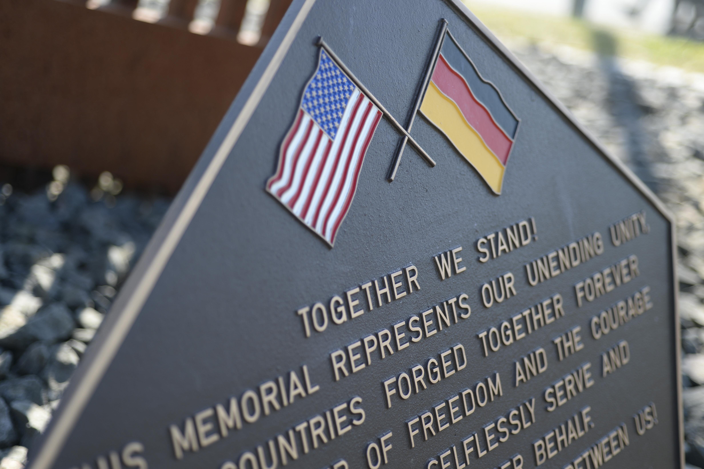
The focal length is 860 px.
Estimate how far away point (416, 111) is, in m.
0.405
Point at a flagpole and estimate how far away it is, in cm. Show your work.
Pixel: (419, 100)
Endpoints: (389, 182), (445, 20)
Span in pixels = √((445 - 389)² + (182 - 20)²) = 171 px
Actual span ≈ 8.2 cm
Depth = focal length × actual span / span in pixels = 860 × 8.2 / 171 = 41.2 cm
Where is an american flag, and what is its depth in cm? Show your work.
Pixel: (325, 150)
Endpoints: (310, 227), (341, 70)
Span in pixels = √((341 - 310)² + (227 - 70)²) = 160 px
Actual span ≈ 7.0 cm
Depth = focal length × actual span / span in pixels = 860 × 7.0 / 160 = 37.6 cm
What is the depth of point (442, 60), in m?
0.420
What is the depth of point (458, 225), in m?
0.420
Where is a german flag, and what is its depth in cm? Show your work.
Pixel: (469, 112)
Endpoints: (440, 39), (500, 192)
Span in pixels = √((500 - 440)² + (192 - 39)²) = 164 px
Actual span ≈ 8.2 cm
Depth = focal length × actual span / span in pixels = 860 × 8.2 / 164 = 43.0 cm
